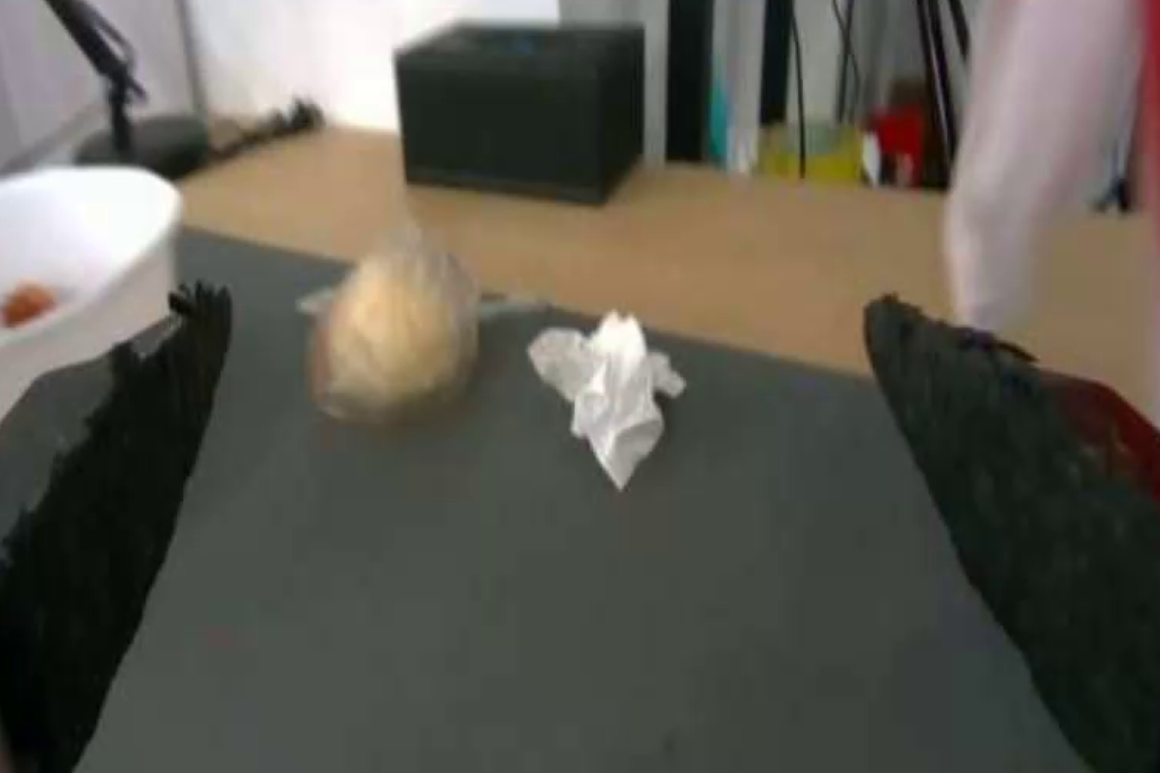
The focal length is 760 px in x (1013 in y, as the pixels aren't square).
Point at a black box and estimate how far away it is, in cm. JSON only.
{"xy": [530, 110], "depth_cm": 64.4}
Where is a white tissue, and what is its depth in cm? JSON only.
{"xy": [607, 371], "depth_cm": 38.2}
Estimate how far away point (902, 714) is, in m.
0.26
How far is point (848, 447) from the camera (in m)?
0.37
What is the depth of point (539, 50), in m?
0.64
